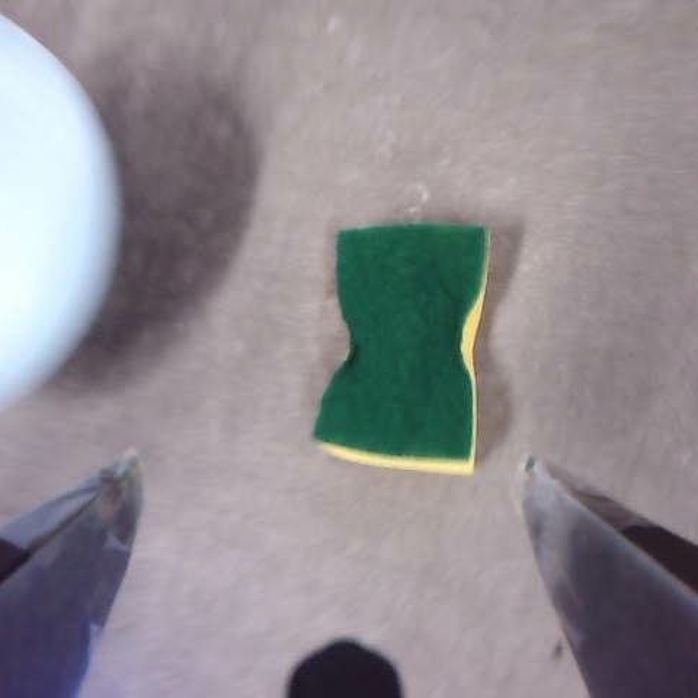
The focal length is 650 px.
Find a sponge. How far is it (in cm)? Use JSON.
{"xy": [399, 407], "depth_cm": 26.3}
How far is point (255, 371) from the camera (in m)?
0.328
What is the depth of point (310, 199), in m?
0.342
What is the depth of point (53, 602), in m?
0.076
